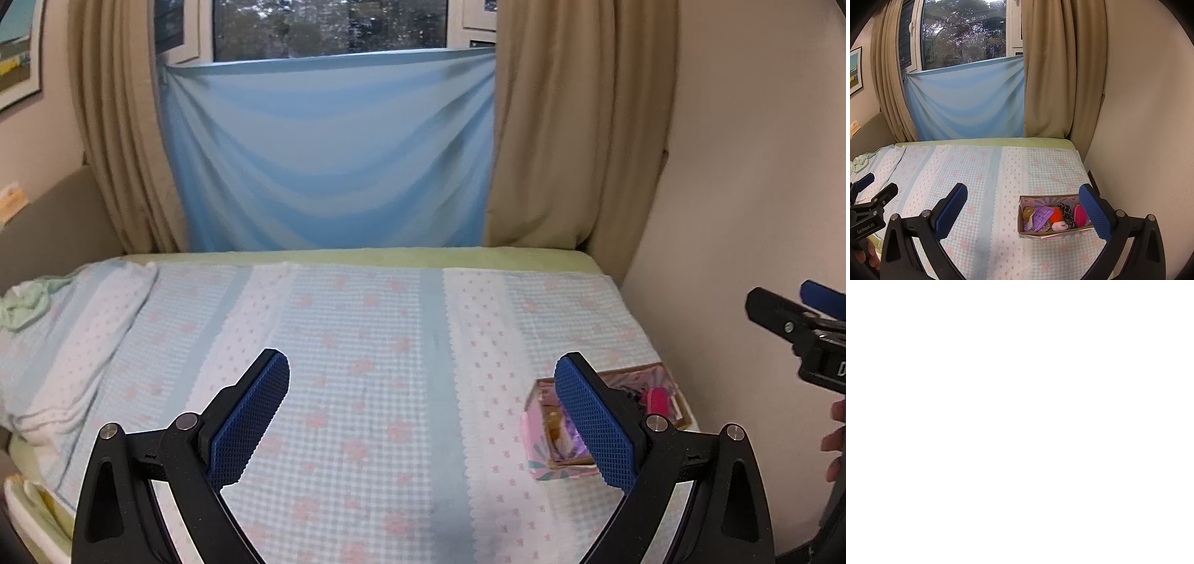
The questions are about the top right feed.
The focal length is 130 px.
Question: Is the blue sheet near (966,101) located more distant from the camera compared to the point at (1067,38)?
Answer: yes

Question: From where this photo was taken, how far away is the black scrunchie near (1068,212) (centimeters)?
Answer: Looks like 46.2 cm.

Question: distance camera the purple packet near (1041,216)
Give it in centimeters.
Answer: Somewhere near 47.2 cm.

